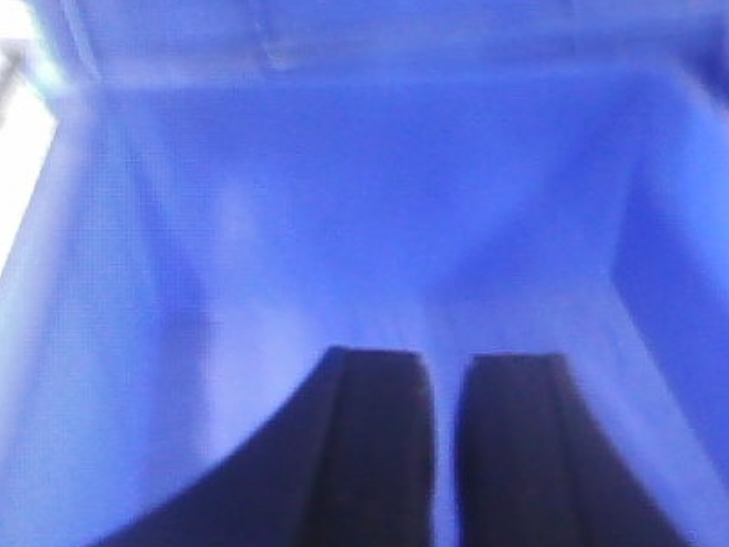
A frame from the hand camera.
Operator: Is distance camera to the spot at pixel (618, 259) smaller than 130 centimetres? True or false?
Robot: True.
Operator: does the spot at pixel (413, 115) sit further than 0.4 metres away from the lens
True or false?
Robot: True.
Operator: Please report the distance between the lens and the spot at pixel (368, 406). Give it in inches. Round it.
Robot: Around 4 inches.
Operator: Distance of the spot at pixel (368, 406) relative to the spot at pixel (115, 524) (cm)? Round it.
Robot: Around 36 centimetres.
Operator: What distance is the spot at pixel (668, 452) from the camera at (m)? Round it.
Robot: Around 0.50 metres.
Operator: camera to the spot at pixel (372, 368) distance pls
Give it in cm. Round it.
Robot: Around 11 centimetres.
